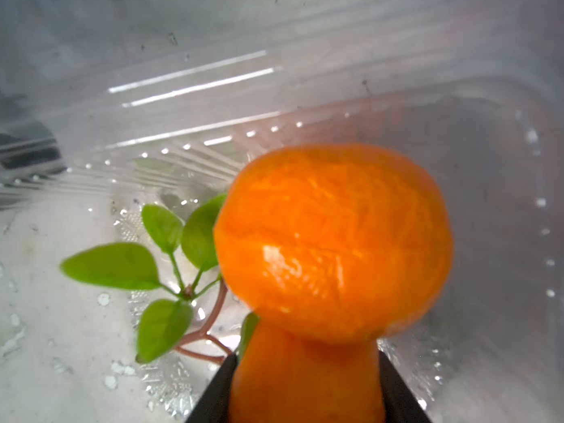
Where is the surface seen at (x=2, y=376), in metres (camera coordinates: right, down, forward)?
(-0.154, 0.085, 0.162)

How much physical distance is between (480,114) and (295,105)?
0.233ft

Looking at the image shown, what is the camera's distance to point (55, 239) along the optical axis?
0.145m

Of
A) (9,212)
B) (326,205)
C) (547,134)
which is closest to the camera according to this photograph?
(326,205)

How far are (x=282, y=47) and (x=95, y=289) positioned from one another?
140 millimetres

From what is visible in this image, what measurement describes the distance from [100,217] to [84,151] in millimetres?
30

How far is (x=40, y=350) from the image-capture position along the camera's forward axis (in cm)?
15.4

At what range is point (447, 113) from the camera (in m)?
0.101

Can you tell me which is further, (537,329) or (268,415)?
(537,329)

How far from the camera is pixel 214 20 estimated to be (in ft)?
0.384

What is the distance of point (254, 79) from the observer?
4.56 inches

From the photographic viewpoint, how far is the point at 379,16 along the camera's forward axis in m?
0.103

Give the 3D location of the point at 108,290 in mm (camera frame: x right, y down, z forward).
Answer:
(-86, 37, 142)

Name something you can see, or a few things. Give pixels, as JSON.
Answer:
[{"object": "clear container", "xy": [199, 90]}]

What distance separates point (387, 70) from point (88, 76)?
0.438 ft

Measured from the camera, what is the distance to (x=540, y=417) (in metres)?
0.104

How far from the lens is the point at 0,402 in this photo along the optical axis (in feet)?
0.539

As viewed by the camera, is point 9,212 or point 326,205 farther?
point 9,212
